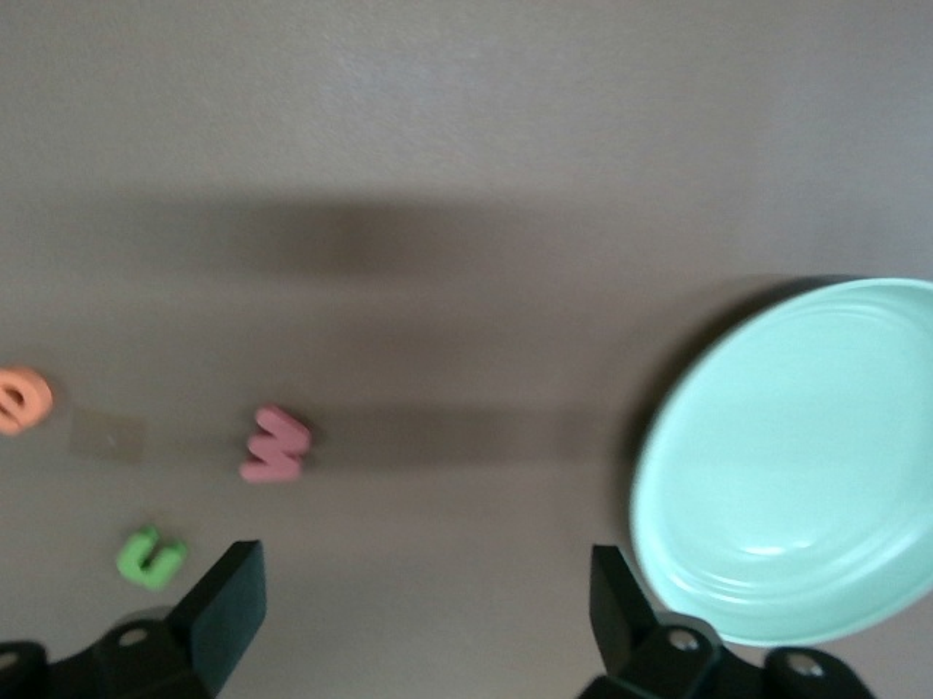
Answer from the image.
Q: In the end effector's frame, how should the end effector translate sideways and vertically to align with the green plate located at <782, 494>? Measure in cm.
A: right 17.3cm, down 2.8cm
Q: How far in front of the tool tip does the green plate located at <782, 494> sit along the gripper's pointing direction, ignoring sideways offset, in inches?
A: approximately 4.8in
